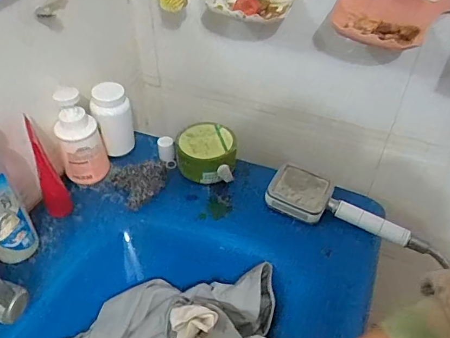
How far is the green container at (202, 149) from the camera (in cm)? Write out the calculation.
Opposite edges: (206, 121), (206, 184)
Real size ≈ 10.9 cm
Size in pixels = 184 − 121 = 63 px
Focal length ≈ 430 px
Depth = focal length × real size / size in pixels = 430 × 10.9 / 63 = 74.4 cm
